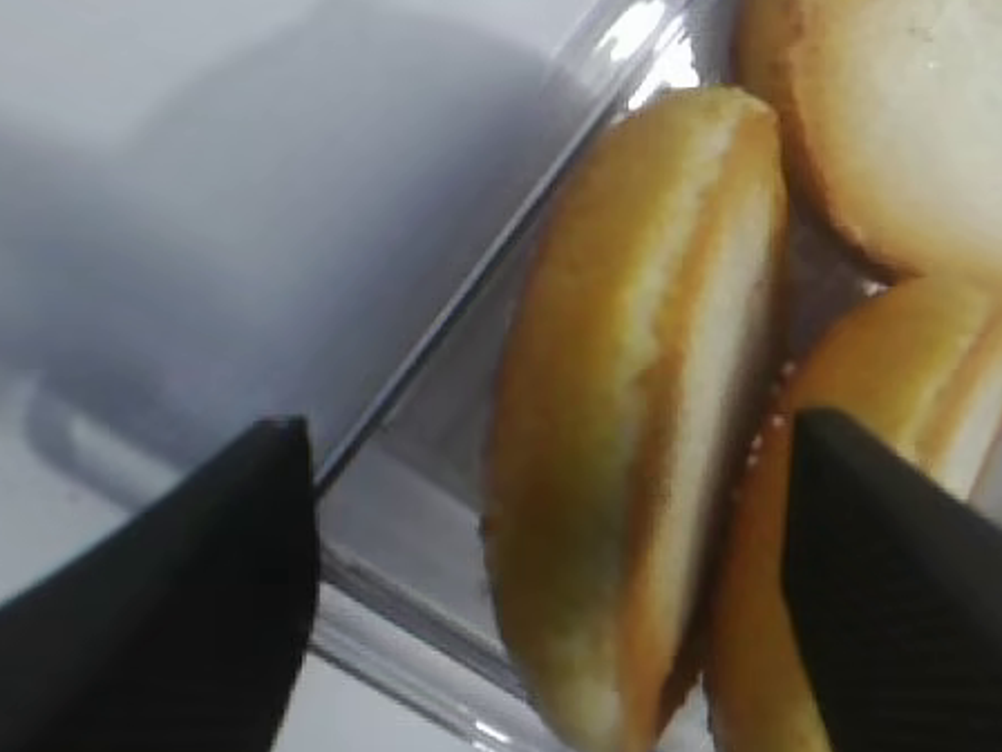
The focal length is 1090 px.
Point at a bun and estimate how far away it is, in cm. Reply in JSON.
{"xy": [636, 354], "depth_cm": 12.2}
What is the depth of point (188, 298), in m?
0.187
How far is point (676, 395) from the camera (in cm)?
12.6
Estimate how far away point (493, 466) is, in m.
0.134
